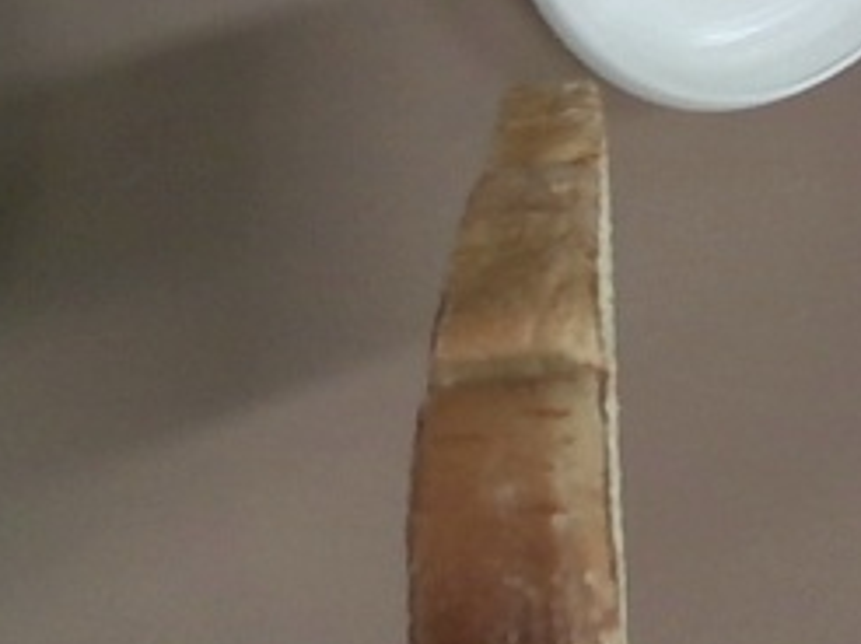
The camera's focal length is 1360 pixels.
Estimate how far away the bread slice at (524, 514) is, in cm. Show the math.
True span ≈ 1.9 cm
Edges: (407, 518), (617, 511)
Span in pixels = √((617 - 407)² + (518 - 511)²) = 210 px
Distance = focal length × true span / span in pixels = 1360 × 1.9 / 210 = 12.3 cm
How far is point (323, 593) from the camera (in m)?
0.49
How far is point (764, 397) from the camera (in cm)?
57.6
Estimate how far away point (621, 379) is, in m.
0.53
